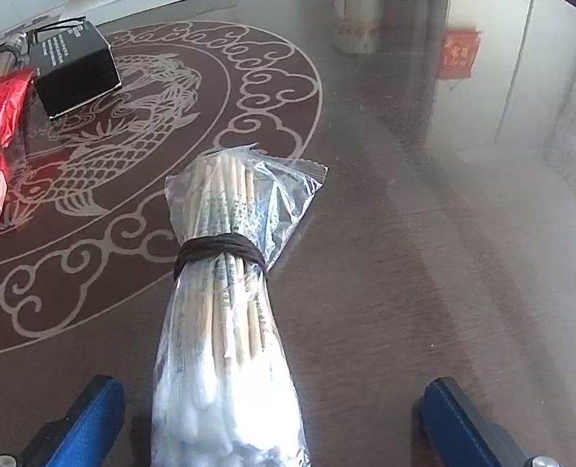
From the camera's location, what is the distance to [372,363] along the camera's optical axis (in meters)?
0.123

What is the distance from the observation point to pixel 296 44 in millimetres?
276

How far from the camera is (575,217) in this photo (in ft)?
0.524

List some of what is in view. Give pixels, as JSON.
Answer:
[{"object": "dark band", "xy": [221, 247]}]

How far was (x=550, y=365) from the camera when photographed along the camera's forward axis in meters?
0.116

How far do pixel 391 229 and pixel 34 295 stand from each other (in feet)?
0.498

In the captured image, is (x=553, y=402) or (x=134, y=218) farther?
(x=134, y=218)

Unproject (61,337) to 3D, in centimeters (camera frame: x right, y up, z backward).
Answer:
(-8.6, -3.8, -13.3)

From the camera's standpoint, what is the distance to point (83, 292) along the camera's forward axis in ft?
0.479

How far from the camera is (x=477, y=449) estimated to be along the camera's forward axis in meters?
0.076

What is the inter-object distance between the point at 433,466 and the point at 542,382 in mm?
50

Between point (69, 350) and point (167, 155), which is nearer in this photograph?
point (69, 350)

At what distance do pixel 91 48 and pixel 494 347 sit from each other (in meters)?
0.282

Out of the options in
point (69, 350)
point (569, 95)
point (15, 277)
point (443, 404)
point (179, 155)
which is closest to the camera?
point (443, 404)

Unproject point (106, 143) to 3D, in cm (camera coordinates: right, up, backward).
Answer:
(-10.2, 5.3, -21.0)

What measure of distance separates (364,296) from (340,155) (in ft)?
0.251

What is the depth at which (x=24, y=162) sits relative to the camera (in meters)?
0.208

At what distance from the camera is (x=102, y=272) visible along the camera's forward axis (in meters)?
0.152
